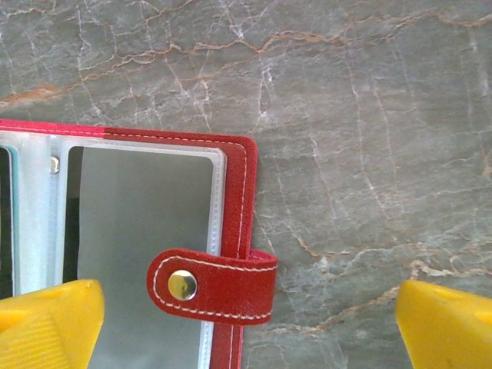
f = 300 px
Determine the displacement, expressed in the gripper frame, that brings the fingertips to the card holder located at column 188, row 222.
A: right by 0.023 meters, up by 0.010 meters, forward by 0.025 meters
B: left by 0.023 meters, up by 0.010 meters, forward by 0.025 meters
B

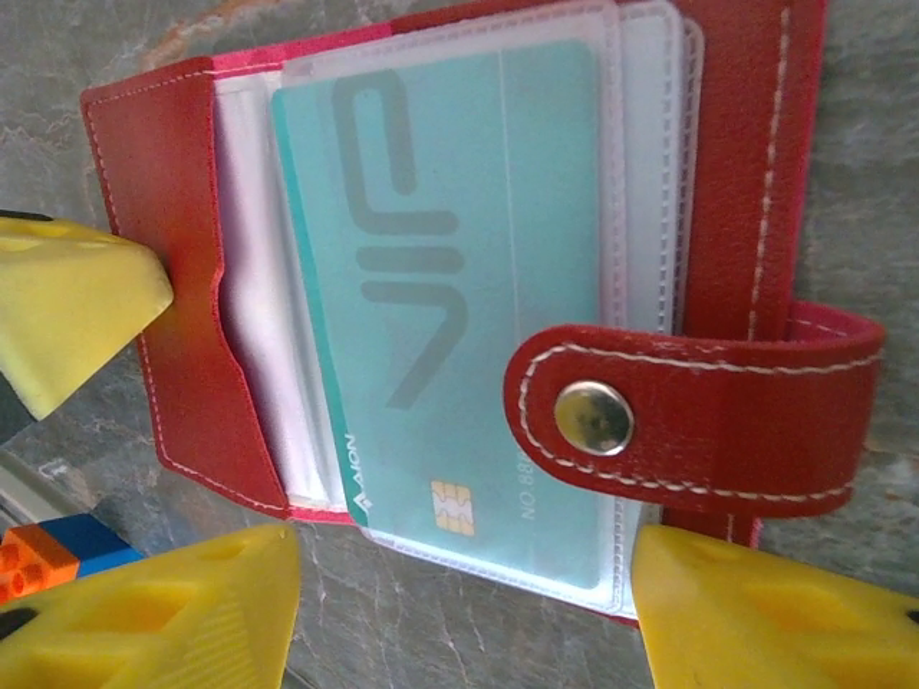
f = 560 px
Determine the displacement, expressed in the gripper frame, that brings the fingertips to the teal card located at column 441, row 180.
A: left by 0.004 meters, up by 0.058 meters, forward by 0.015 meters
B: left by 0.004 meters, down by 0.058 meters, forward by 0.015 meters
A

